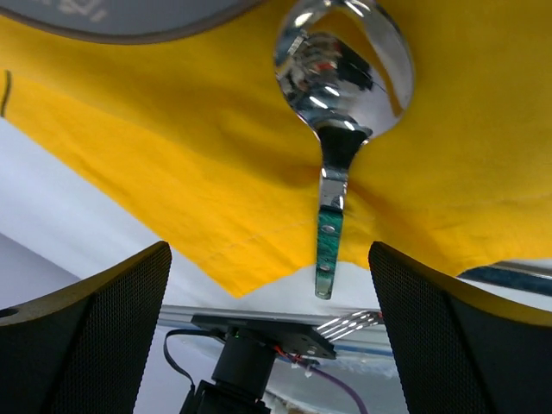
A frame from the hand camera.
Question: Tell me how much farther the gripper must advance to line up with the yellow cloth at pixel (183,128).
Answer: 4.0 cm more.

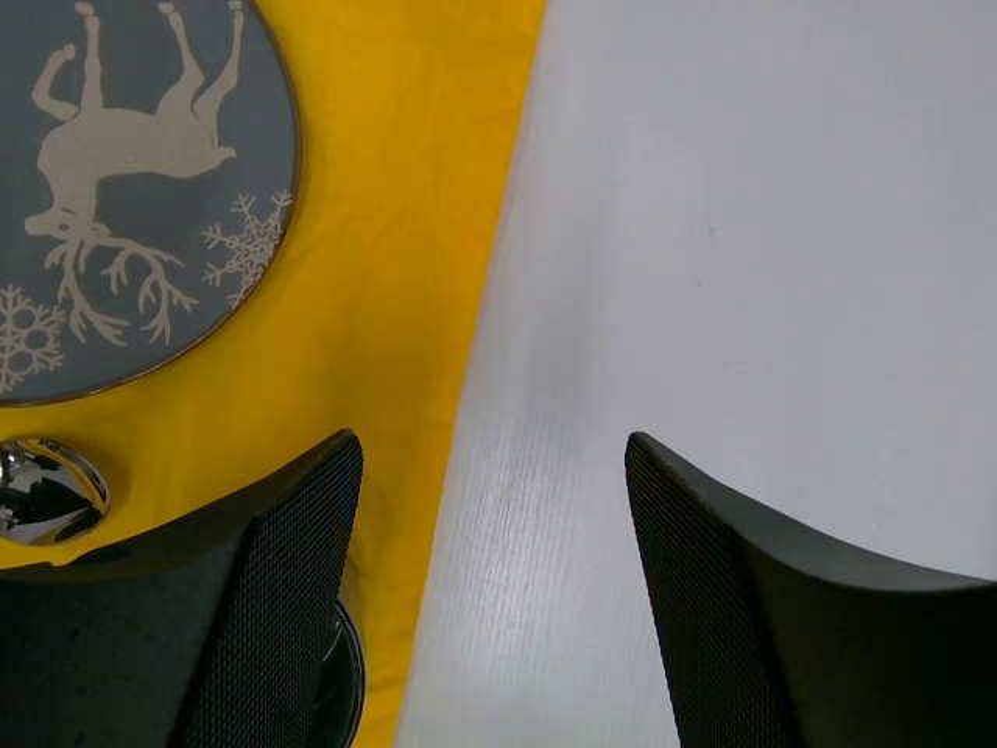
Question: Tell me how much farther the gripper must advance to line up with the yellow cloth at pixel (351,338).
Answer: 10.2 cm more.

